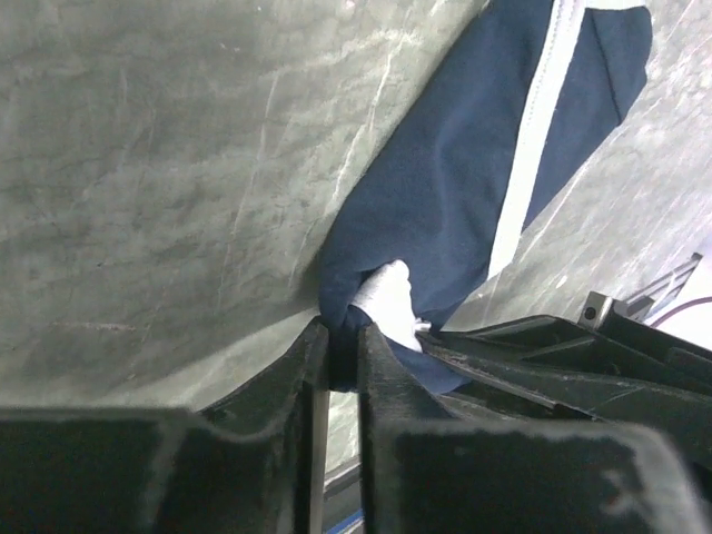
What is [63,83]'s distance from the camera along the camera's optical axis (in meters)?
0.08

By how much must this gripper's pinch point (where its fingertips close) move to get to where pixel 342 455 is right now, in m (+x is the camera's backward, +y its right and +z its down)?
(-0.090, -0.004, 0.076)

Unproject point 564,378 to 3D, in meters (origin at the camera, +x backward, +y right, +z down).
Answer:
(-0.166, 0.073, 0.039)

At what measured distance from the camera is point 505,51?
0.14 m

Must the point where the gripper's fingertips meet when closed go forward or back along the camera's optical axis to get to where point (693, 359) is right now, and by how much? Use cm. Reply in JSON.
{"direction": "forward", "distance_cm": 2.2}

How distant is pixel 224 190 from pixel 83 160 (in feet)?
0.10

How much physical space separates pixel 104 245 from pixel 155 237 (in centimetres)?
1.1

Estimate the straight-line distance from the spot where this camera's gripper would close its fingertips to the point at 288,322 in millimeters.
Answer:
20

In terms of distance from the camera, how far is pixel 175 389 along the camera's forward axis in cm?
8.9

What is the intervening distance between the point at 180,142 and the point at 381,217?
64 mm

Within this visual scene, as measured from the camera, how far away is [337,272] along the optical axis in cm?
14.5

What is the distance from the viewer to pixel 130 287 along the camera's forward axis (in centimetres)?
11.3

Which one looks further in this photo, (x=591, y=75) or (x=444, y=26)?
(x=591, y=75)

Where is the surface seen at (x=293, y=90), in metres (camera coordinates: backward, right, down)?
(-0.112, -0.015, -0.041)

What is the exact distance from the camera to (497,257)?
0.18 metres

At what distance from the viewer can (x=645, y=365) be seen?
179 mm

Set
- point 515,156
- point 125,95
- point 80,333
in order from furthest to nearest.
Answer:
point 515,156 > point 80,333 > point 125,95

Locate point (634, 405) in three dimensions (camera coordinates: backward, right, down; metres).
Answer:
(-0.158, 0.094, 0.046)

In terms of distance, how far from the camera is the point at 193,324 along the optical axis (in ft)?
0.43

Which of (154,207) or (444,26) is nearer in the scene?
(154,207)

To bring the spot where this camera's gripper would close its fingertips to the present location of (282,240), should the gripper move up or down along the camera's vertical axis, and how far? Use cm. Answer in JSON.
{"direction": "up", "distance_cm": 2.6}

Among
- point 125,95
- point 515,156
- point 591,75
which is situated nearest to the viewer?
point 125,95

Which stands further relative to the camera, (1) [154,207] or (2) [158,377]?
(2) [158,377]

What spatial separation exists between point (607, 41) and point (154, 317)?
0.19 metres

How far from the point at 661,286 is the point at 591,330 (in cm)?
45.7

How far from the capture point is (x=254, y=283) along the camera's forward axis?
0.14m

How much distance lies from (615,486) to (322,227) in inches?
4.50
